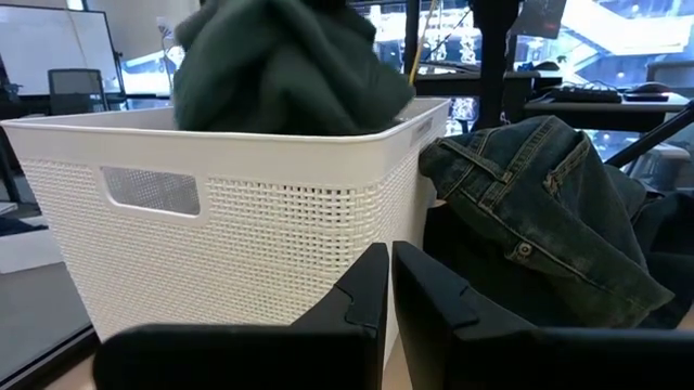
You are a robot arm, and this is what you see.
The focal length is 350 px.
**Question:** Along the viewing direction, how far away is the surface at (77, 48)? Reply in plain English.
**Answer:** 3.669 m or so.

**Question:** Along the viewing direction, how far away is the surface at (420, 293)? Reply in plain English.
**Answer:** 0.073 m or so.

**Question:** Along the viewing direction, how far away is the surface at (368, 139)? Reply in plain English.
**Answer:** 0.171 m or so.

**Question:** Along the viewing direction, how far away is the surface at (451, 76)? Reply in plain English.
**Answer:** 1.093 m or so.

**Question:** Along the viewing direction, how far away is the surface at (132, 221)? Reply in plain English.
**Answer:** 0.243 m or so.

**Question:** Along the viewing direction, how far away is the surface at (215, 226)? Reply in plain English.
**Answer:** 0.218 m or so.

